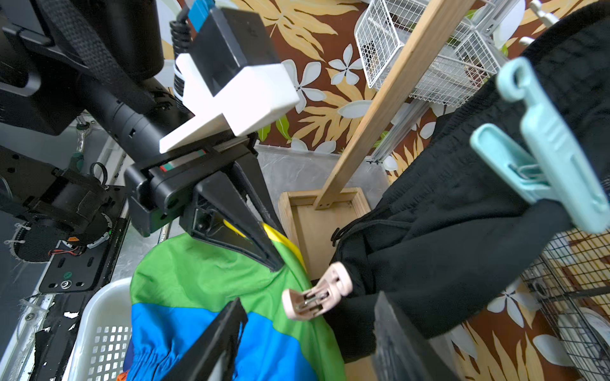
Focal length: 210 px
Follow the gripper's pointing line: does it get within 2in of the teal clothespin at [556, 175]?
Nope.
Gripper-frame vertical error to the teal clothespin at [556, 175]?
Up: 2.2in.
